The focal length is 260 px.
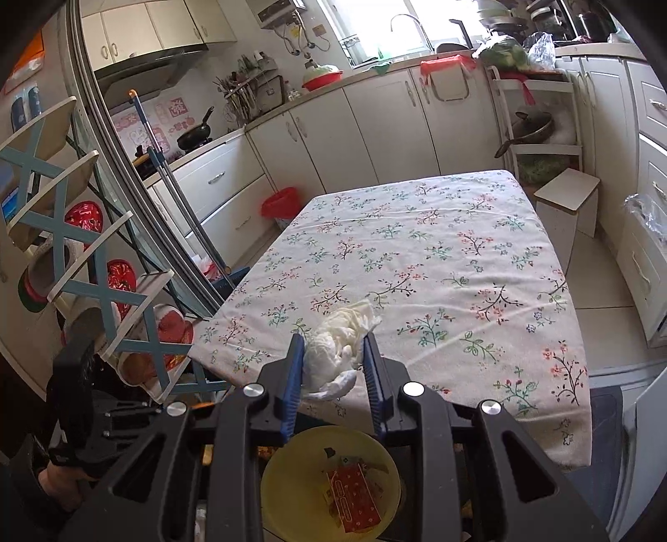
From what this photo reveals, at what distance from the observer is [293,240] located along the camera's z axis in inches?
20.07

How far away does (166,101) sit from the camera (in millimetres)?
1329

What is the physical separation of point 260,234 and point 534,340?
162.7 centimetres

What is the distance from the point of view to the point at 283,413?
7.0 cm

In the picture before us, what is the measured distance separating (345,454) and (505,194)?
1.842 ft

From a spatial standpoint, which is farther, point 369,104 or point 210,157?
point 210,157

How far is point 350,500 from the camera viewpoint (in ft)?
1.117

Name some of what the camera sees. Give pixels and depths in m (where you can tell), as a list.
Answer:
- white stool (569, 200)
- red-bagged bin (281, 204): 1.513 m
- blue folding rack (62, 234)
- red wrapper (354, 498): 0.342 m
- crumpled white tissue (339, 340): 0.128 m
- yellow bin (300, 480): 0.373 m

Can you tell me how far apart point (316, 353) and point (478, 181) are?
480 mm

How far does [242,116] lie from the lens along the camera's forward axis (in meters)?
1.705

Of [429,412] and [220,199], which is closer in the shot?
[429,412]

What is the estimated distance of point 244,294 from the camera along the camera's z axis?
0.418m

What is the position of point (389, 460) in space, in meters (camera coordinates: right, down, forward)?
(0.078, 0.251, 0.286)

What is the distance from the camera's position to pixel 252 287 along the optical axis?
429 millimetres

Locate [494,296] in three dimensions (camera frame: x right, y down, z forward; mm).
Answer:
(164, 17, 224)

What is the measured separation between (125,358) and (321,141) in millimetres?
1411

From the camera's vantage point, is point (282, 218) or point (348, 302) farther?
point (282, 218)

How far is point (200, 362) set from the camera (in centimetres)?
31.9
